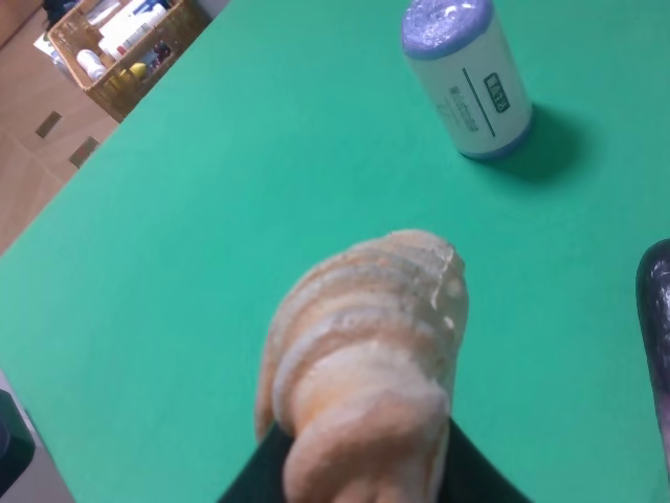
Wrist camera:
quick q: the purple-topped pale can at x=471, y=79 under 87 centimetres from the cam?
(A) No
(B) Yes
B
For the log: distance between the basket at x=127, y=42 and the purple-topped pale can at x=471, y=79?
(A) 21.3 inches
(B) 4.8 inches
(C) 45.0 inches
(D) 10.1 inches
C
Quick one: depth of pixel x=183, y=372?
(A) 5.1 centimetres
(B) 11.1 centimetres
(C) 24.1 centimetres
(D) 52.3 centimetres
D
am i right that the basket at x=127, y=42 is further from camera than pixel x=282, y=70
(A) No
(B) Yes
B
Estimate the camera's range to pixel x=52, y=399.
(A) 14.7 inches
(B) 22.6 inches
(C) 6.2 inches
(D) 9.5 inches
B
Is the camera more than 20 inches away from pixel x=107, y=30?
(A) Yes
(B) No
A
